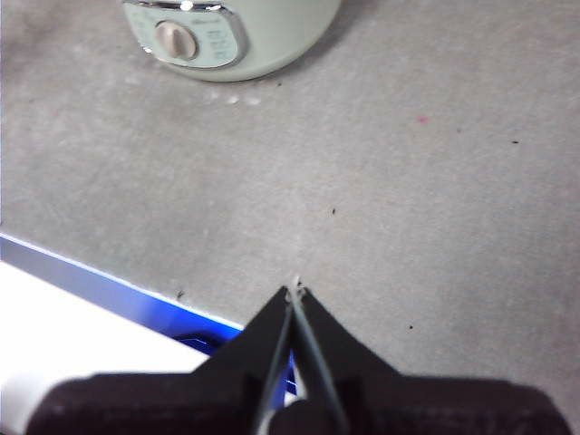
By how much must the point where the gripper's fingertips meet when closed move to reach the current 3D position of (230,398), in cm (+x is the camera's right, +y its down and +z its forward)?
(-0.9, -0.2, -8.0)

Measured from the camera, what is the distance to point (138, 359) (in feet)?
1.181

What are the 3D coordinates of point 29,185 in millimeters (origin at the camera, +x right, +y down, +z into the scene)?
(-285, -33, 436)

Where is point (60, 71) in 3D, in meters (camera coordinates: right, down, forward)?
(-0.285, -0.175, 0.493)

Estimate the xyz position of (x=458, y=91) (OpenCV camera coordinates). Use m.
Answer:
(0.164, -0.127, 0.419)

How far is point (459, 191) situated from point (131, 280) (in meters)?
0.315

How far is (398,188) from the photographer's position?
1.271 ft

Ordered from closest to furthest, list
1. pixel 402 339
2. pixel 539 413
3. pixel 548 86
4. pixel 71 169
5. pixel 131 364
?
pixel 539 413
pixel 402 339
pixel 131 364
pixel 548 86
pixel 71 169

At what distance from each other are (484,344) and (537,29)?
0.338m

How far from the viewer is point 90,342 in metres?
0.368

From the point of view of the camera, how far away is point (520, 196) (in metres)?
0.369

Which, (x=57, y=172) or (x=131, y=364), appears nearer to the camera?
(x=131, y=364)

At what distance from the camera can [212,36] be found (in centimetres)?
37.4

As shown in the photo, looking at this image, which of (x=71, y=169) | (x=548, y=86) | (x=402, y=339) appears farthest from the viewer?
(x=71, y=169)

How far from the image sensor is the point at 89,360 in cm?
36.3

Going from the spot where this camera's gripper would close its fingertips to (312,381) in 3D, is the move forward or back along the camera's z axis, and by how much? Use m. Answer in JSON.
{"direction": "back", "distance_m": 0.041}

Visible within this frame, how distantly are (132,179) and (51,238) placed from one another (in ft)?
0.318

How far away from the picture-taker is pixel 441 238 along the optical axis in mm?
363

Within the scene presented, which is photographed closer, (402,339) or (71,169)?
(402,339)

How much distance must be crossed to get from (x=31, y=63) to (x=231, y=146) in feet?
0.961

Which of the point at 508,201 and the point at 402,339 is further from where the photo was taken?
the point at 508,201

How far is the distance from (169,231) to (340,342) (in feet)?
1.100

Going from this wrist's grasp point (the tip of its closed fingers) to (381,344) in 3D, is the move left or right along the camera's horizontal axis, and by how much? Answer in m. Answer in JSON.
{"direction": "right", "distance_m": 0.070}

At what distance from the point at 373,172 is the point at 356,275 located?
0.103 m

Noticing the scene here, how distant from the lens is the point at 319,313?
0.108 m

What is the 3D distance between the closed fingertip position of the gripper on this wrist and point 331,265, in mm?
236

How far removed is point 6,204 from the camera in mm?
430
